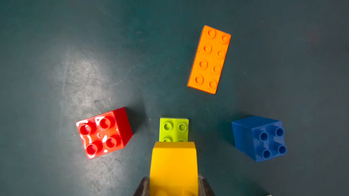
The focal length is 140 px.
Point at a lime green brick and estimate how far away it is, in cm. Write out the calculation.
Pixel: (173, 128)
Endpoints: (159, 129), (188, 130)
Span in pixels = sqrt((188 - 159)^2 + (130 - 129)^2) = 29 px
Physical span ≈ 3.2 cm
Distance from the camera = focal length * physical span / span in pixels = 140 * 3.2 / 29 = 15.4 cm
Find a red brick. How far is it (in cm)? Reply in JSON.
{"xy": [102, 133], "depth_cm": 11.9}
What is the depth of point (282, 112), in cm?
18.1
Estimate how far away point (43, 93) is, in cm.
14.9
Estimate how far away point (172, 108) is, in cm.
16.5
